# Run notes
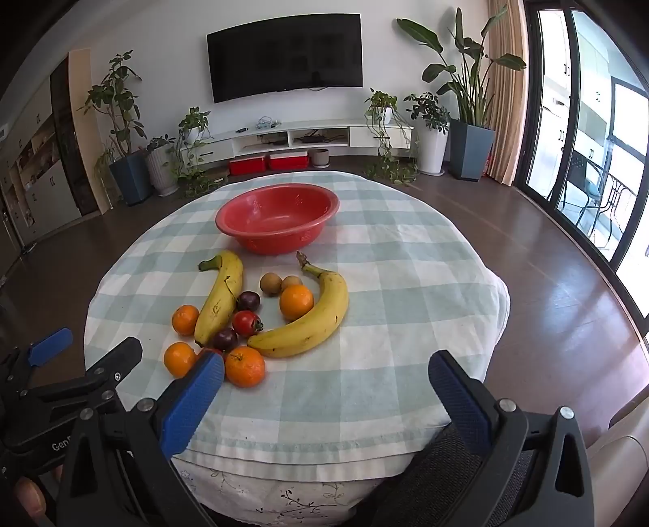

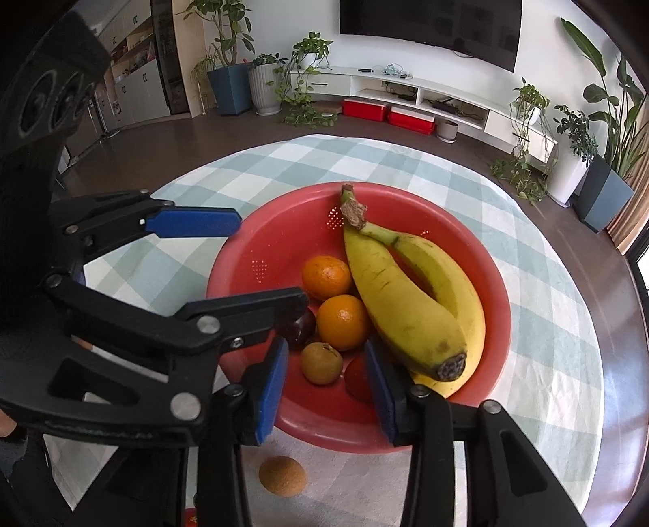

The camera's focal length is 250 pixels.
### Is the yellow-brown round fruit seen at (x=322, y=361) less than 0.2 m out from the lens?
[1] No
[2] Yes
[2] Yes

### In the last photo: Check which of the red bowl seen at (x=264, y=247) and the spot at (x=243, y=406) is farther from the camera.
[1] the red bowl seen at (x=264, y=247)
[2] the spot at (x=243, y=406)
[1] the red bowl seen at (x=264, y=247)

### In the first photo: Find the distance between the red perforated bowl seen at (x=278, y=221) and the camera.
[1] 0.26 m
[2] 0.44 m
[2] 0.44 m

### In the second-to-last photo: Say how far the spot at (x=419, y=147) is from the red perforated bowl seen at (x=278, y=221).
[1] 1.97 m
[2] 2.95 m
[1] 1.97 m

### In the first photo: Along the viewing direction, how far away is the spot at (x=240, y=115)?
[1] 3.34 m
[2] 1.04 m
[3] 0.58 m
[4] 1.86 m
[4] 1.86 m

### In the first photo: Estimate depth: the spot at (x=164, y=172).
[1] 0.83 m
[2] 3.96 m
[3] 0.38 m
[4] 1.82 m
[4] 1.82 m

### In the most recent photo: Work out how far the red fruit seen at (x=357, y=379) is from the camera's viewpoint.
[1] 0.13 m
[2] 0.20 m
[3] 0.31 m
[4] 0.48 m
[1] 0.13 m

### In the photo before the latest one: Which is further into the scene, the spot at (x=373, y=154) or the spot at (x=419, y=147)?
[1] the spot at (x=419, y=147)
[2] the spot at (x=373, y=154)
[2] the spot at (x=373, y=154)

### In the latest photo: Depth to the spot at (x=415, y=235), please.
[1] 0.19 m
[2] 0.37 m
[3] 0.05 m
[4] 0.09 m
[1] 0.19 m

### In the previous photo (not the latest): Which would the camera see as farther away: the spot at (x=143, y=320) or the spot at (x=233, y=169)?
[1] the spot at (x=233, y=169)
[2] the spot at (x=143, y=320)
[1] the spot at (x=233, y=169)

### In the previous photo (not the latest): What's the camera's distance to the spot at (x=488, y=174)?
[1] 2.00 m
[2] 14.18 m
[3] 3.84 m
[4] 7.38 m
[1] 2.00 m

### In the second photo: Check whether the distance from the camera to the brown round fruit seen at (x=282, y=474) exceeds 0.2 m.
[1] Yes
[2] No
[2] No

